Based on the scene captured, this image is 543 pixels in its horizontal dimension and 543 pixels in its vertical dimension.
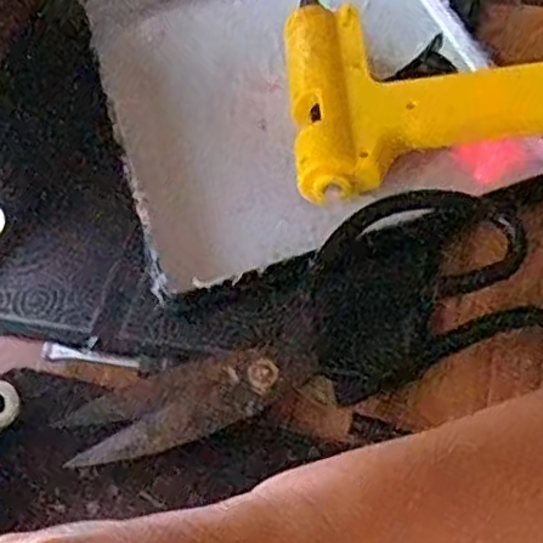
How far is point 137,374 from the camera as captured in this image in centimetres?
32.2

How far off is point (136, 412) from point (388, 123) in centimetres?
16.9

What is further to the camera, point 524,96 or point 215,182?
point 215,182

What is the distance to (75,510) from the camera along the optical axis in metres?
0.297

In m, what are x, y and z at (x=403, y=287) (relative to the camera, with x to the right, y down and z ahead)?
(0.055, 0.007, 0.327)

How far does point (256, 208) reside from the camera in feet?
1.227

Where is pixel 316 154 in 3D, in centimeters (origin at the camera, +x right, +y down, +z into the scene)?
(2.0, -5.2, 34.9)

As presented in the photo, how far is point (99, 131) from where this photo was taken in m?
0.398

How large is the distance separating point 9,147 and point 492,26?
1.097ft

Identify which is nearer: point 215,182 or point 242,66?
point 215,182

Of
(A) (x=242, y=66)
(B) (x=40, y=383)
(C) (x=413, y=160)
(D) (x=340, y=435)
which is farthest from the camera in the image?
(A) (x=242, y=66)

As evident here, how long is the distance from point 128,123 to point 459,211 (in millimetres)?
176

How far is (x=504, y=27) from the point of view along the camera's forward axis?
54.0 cm

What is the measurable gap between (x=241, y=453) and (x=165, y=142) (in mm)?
178

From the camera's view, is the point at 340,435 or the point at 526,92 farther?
the point at 526,92

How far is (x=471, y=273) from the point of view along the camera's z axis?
32.3cm

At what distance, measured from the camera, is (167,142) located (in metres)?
0.404

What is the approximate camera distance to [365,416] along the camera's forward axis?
0.301 meters

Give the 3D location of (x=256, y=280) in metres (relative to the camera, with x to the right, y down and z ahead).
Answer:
(-0.006, 0.004, 0.331)

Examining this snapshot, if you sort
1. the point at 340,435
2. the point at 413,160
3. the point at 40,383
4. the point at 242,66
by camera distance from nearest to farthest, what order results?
the point at 340,435
the point at 40,383
the point at 413,160
the point at 242,66

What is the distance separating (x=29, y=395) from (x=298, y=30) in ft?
0.733

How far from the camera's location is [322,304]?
32.4 cm

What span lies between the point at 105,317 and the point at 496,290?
17.0 cm
